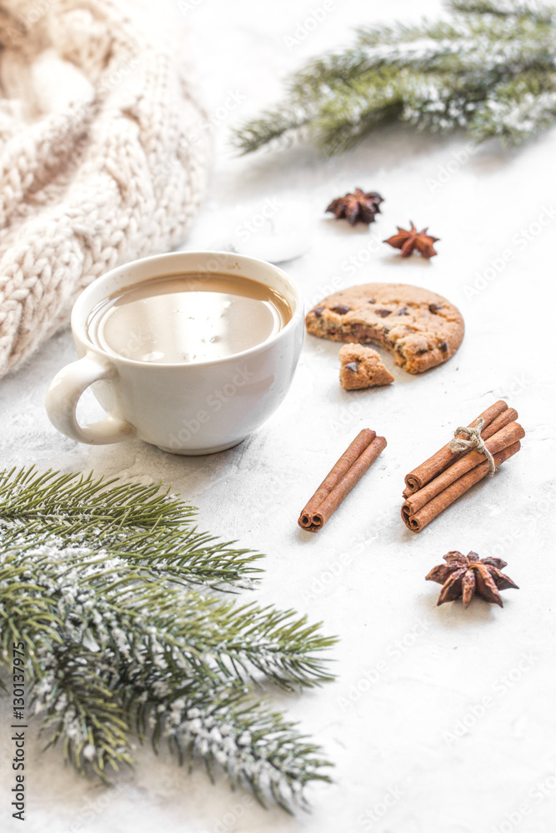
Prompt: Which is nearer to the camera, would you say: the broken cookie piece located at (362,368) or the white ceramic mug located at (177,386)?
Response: white ceramic mug

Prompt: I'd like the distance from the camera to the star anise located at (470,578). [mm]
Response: 405

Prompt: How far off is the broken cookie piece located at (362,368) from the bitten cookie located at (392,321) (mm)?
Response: 43

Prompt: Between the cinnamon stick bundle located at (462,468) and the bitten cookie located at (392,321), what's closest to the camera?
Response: cinnamon stick bundle

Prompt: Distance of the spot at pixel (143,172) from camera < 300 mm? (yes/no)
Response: no

